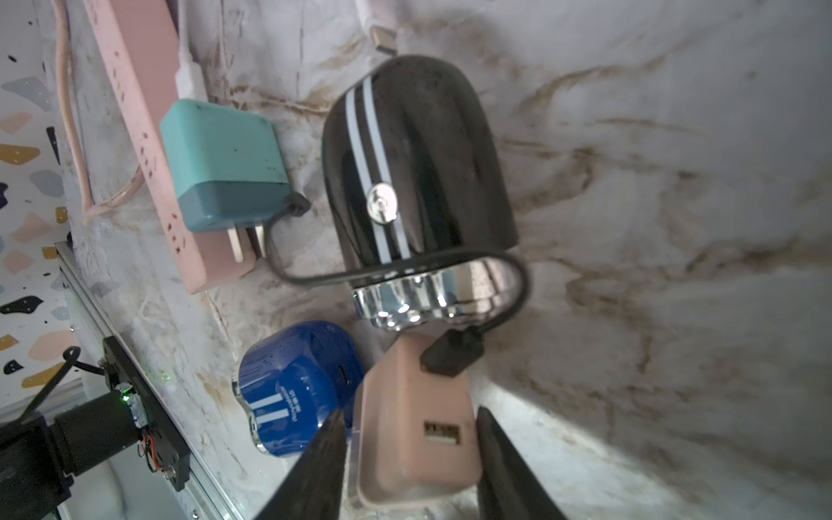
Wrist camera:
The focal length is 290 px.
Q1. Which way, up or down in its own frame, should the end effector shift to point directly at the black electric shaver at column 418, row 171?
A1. Up

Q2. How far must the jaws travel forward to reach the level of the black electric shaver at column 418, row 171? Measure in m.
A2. 0.010 m

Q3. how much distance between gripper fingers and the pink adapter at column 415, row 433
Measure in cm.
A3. 2.4 cm

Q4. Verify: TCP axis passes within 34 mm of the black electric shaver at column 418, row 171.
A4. No

